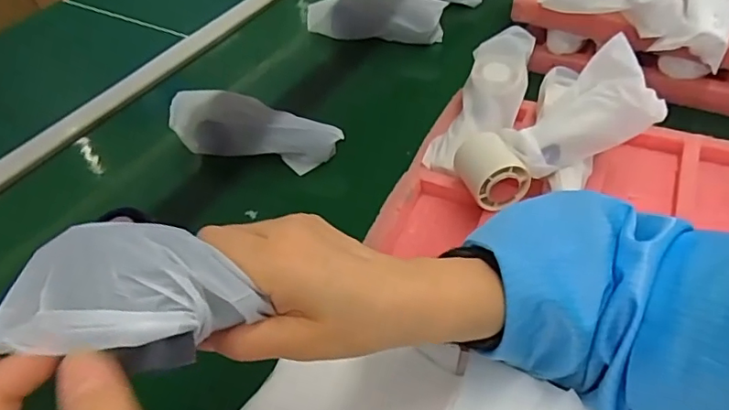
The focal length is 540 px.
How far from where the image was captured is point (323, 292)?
26.2 centimetres

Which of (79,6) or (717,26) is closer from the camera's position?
(717,26)

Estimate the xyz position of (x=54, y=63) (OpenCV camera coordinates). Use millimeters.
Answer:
(-486, -222, 847)

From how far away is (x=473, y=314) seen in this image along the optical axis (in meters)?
0.309

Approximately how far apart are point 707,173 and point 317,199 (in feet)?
1.394

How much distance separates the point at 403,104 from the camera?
2.800 ft

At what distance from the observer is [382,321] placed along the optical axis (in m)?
0.279

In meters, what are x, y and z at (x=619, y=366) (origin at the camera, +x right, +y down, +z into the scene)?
(0.151, 0.096, 0.321)

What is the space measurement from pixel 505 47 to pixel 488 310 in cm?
37.2

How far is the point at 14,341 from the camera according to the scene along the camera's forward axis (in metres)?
0.181

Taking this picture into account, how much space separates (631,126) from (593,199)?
0.128 m

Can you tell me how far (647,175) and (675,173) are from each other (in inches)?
1.05

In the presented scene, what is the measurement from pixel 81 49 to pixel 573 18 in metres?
0.722

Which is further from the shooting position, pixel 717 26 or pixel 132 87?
pixel 132 87

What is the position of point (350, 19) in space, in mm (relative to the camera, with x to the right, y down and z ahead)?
(-20, -263, 766)

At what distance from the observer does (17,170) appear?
61.9 centimetres

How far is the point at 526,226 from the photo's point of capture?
35.6 centimetres

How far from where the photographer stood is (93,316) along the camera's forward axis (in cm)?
19.0

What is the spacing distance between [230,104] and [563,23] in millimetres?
400

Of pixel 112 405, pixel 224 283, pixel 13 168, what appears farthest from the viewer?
pixel 13 168

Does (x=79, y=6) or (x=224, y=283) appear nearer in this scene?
(x=224, y=283)

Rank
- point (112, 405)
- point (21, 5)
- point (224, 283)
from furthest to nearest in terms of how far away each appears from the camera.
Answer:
point (21, 5)
point (224, 283)
point (112, 405)

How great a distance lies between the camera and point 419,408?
37.4cm
